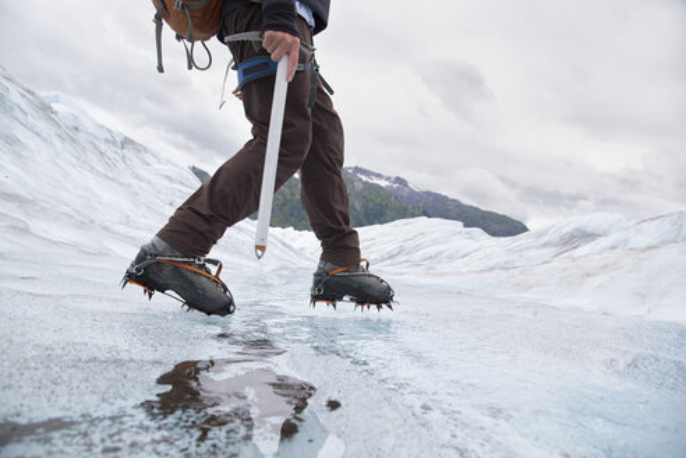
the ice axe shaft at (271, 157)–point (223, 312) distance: 0.4 m
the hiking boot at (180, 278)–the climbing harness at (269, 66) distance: 0.7 m
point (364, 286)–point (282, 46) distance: 0.8 m
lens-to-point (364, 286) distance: 1.7 m
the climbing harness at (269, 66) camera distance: 1.4 m
